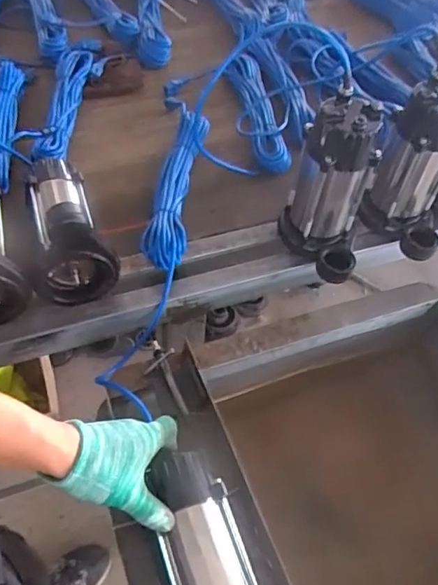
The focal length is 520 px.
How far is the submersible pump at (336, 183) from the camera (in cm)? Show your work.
Edge pixels: (350, 84), (312, 262)
Actual span ≈ 26.9 cm
Span in pixels = √((350 − 312)² + (262 − 84)²) = 182 px
Depth = focal length × actual span / span in pixels = 520 × 26.9 / 182 = 76.9 cm
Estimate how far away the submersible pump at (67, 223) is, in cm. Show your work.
Edge pixels: (62, 159), (74, 306)
Actual span ≈ 22.1 cm
Span in pixels = √((74 − 62)² + (306 − 159)²) = 147 px
Depth = focal length × actual span / span in pixels = 520 × 22.1 / 147 = 78.2 cm
